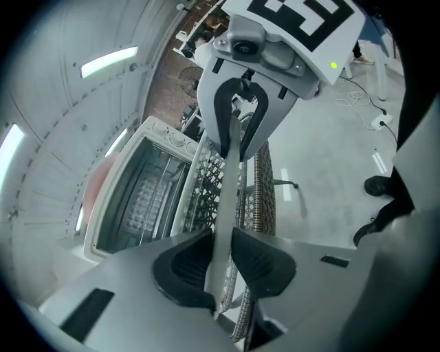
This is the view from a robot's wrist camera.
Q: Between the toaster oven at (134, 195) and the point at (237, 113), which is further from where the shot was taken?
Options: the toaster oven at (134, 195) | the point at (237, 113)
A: the point at (237, 113)
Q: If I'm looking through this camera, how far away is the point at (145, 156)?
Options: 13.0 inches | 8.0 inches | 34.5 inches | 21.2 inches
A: 13.0 inches
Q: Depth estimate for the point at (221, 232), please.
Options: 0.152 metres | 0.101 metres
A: 0.101 metres
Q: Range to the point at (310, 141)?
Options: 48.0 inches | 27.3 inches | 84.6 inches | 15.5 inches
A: 27.3 inches
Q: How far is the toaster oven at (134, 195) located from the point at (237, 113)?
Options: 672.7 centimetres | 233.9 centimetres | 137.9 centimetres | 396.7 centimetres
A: 233.9 centimetres
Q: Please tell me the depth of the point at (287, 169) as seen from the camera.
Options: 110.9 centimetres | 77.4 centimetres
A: 77.4 centimetres
